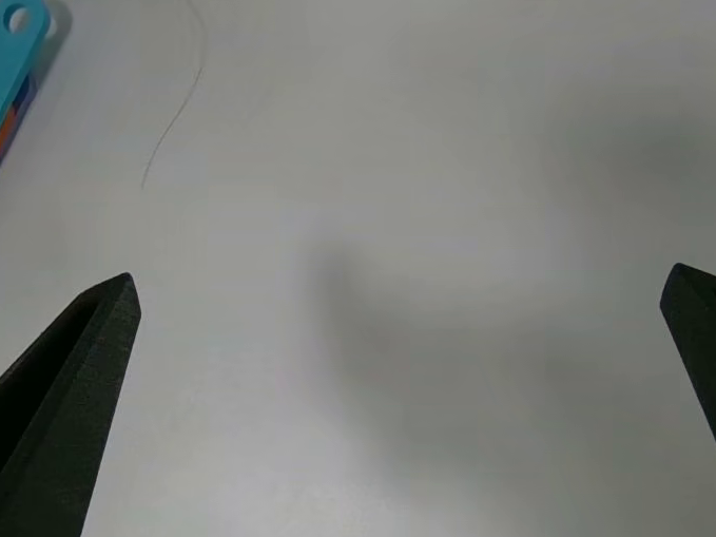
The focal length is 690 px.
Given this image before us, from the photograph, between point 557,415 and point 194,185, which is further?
point 194,185

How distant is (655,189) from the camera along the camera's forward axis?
20.4 cm

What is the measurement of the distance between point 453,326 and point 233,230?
2.97 inches

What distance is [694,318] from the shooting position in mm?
113

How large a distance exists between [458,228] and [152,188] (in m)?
0.099

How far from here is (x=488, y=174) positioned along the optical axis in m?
0.211

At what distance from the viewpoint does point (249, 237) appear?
21.8cm

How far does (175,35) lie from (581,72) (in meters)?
0.130

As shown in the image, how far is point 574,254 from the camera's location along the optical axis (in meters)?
0.204

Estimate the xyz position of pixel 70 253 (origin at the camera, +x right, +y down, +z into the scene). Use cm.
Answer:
(-9.5, -0.5, 22.6)

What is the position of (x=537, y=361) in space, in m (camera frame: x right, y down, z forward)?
(0.052, 0.027, 0.200)

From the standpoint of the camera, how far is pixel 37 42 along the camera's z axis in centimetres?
22.7

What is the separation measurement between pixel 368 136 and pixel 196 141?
0.056m

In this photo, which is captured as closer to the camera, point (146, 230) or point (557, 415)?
point (557, 415)

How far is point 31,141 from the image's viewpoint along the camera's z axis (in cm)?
23.4

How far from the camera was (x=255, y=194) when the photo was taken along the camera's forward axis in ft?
0.722

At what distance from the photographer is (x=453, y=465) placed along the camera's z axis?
19.9 cm

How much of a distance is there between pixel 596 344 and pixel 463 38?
0.102 meters

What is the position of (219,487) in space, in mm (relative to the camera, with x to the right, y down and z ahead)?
(-43, 68, 207)

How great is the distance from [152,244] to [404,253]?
8.2 cm
